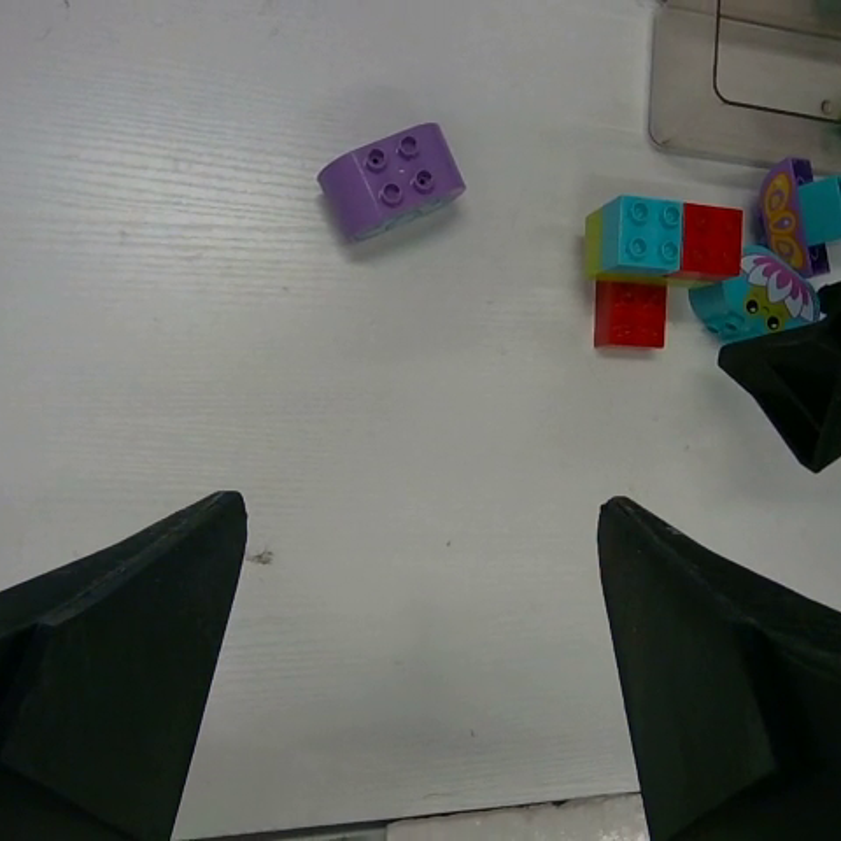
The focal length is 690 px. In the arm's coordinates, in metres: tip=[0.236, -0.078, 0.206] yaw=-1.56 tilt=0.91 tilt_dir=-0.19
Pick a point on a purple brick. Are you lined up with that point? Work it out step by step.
Purple brick: pixel (403, 176)
Where the gripper would land if lowered straight down: (335, 468)
Offset right in the picture ≈ 0.025 m
Offset up in the picture ≈ 0.131 m
Picture right, in the arm's axes = (cos(yaw), sin(yaw)) = (cos(-1.56), sin(-1.56)) = (0.011, -1.000)
Picture up, in the arm's axes = (-sin(yaw), cos(yaw)) = (1.000, 0.011)
Move = offset right * picture right + offset up * picture up = 0.025 * (0.011, -1.000) + 0.131 * (1.000, 0.011) = (0.131, -0.024) m
Goal = tip + move = (0.236, -0.078) + (0.131, -0.024) = (0.367, -0.102) m
Distance to move = sqrt(0.131^2 + (-0.024)^2) = 0.133 m
Lined up (within 0.02 m)? 0.133 >= 0.02, so no
